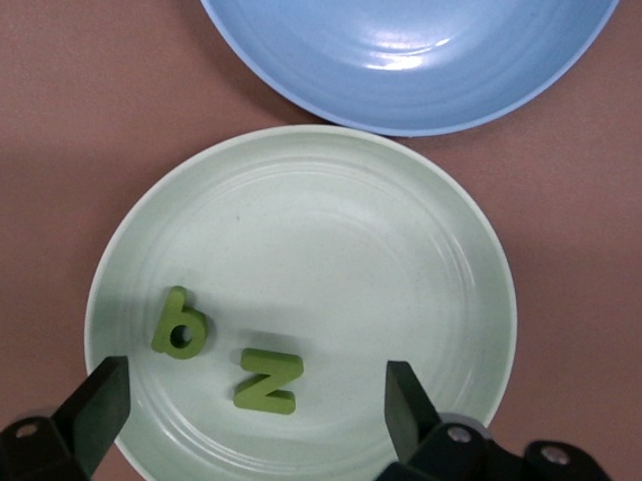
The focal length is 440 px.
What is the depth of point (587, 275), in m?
0.231
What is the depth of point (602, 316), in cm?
23.5
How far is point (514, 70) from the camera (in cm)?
19.9
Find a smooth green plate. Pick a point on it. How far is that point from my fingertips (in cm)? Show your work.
Where the fingertips would meet: at (258, 380), depth ≈ 16.4 cm
Smooth green plate: at (462, 279), depth ≈ 21.4 cm
Forward = object depth − fingertip depth = 21.4 − 16.4 = 5.0 cm
Right of the fingertips ≈ 9.8 cm
Down from the fingertips ≈ -3.1 cm
Total distance = √(forward² + right² + down²) = √(5.0² + 9.8² + (-3.1)²) = 11.4 cm
